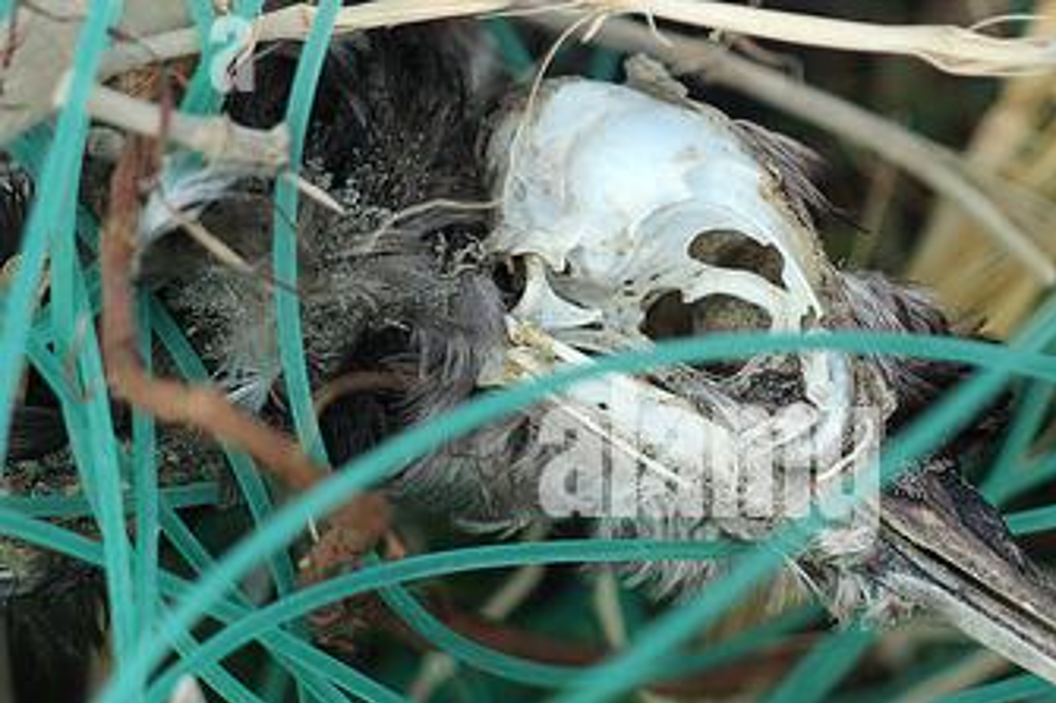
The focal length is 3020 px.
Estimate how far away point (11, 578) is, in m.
0.352
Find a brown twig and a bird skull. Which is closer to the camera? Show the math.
Brown twig: at (209, 398), depth ≈ 29.4 cm
Bird skull: at (644, 219), depth ≈ 32.6 cm
Depths: 29.4 < 32.6
Closer to the camera: brown twig
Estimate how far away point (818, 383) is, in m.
0.325
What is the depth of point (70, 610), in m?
0.361
